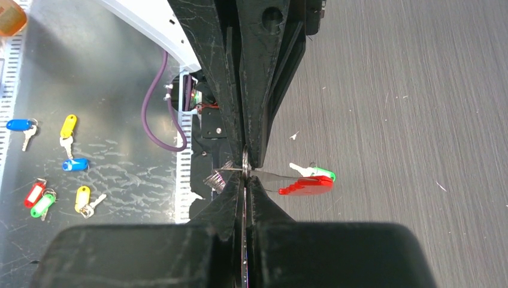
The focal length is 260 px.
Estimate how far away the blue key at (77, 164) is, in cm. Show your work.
Real size: about 5.2 cm
Opposite edges: (61, 165), (87, 164)
Apparent size = sqrt((87 - 61)^2 + (165 - 164)^2) = 26 px
Distance = focal length * real size / apparent size = 260 * 5.2 / 26 = 52.0 cm
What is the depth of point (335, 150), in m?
0.50
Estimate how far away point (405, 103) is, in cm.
52.3
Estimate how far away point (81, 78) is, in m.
0.54
